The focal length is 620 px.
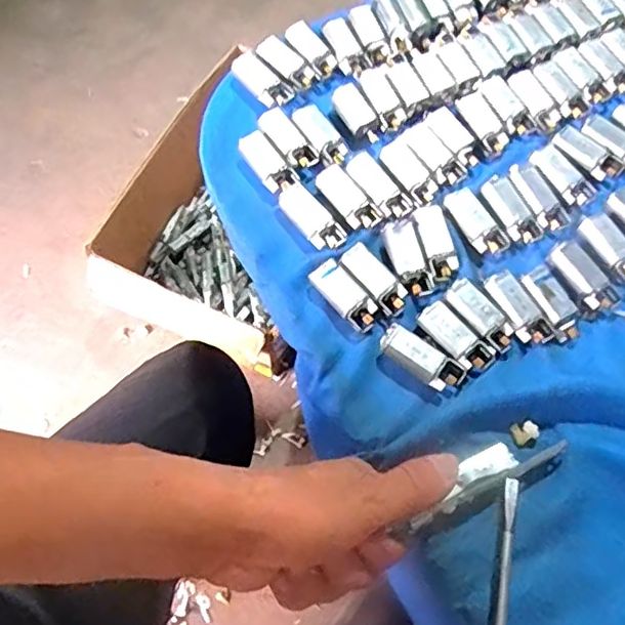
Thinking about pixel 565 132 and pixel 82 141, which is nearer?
pixel 565 132

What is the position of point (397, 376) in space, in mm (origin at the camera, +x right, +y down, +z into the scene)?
(49, 37, 358)

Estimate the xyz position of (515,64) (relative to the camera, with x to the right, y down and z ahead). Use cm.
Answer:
(14.0, -17.1, 42.9)

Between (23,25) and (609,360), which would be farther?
(23,25)

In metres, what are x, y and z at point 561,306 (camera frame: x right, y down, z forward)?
(0.144, -0.003, 0.361)

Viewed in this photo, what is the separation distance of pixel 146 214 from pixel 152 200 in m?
0.025

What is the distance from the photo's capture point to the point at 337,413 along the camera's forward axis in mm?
353

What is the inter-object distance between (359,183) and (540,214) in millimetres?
114

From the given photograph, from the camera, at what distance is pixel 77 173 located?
1.169 m

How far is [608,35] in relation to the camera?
44.1cm

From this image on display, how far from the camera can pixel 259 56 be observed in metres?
0.428

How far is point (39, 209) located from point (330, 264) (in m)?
0.946

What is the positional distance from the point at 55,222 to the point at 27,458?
0.959m

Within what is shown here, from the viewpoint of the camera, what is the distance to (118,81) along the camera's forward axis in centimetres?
123.1

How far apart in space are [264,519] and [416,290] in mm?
166

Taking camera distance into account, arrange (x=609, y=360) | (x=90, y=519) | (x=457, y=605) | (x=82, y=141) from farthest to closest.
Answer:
(x=82, y=141) > (x=609, y=360) > (x=457, y=605) > (x=90, y=519)

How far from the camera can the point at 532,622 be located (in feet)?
1.026

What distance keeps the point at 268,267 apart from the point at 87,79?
3.386 feet

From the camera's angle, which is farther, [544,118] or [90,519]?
[544,118]

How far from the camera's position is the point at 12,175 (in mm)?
1169

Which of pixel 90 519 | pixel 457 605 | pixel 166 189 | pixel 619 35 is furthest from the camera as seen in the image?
pixel 166 189

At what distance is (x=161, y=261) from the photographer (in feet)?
3.427

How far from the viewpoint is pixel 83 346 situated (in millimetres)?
1028
